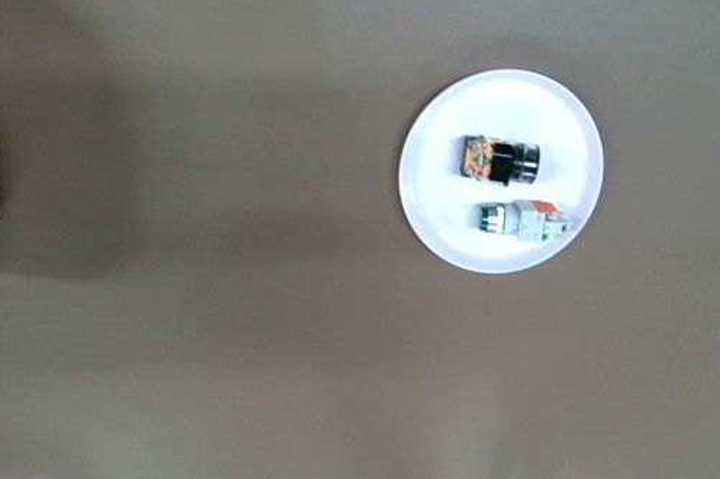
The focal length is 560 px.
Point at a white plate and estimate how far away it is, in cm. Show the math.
Pixel: (514, 105)
Endpoints: (501, 70), (501, 272)
Span in the image = 272 - 70 = 202 px
Real span ~ 18.2 cm
Distance from the camera = focal length * real span / span in the image = 560 * 18.2 / 202 = 50.5 cm
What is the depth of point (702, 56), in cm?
47.2
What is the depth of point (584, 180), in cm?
51.1
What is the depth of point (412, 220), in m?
0.52
